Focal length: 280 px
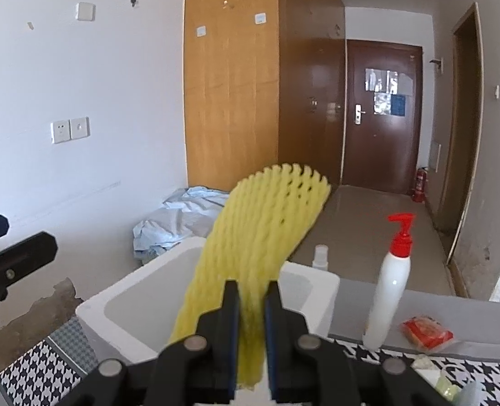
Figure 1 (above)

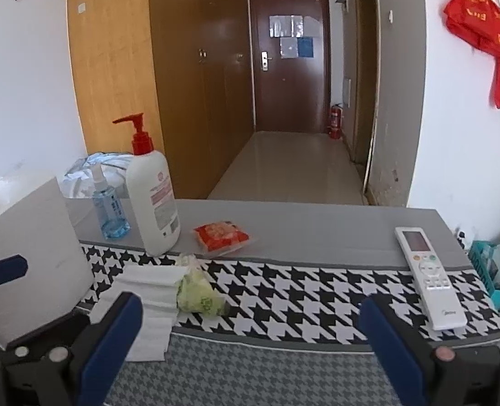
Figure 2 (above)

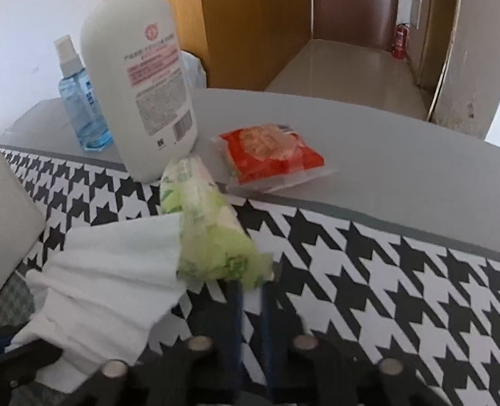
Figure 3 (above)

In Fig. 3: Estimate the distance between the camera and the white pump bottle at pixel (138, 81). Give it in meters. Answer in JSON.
{"estimate_m": 0.16}

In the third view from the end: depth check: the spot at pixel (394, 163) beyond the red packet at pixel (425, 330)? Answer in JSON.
{"estimate": true}

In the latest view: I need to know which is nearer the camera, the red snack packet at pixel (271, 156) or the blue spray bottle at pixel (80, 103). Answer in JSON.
{"estimate": "red snack packet"}

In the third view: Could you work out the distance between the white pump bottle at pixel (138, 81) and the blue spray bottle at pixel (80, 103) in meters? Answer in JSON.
{"estimate_m": 0.12}

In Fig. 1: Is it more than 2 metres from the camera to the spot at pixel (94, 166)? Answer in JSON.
{"estimate": false}

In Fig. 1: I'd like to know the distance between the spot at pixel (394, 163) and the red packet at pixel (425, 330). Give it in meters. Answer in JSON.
{"estimate_m": 3.54}

